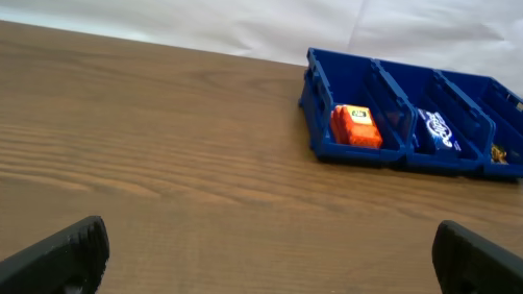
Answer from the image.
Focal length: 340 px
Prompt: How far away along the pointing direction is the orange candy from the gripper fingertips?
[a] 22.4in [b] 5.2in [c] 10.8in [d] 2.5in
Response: c

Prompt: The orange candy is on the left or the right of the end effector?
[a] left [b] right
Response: b

